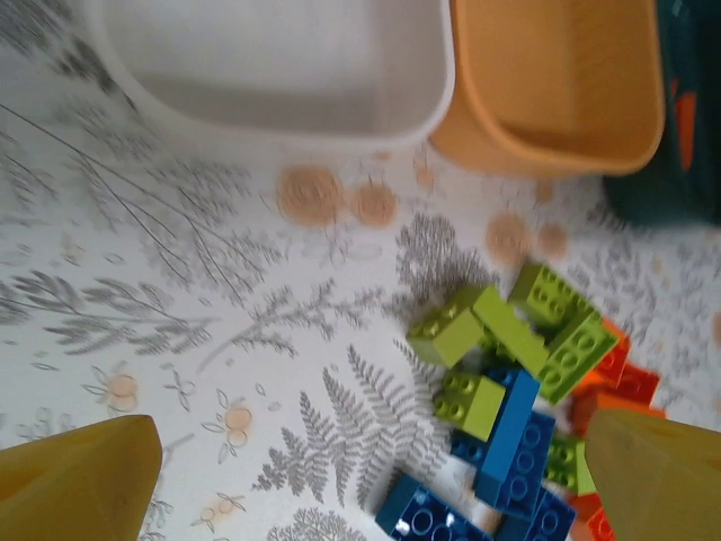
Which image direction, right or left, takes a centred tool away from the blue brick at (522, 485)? left
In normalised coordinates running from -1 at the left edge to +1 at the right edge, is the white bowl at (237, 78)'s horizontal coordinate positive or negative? negative
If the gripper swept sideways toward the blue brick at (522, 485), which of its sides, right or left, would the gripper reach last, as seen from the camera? right
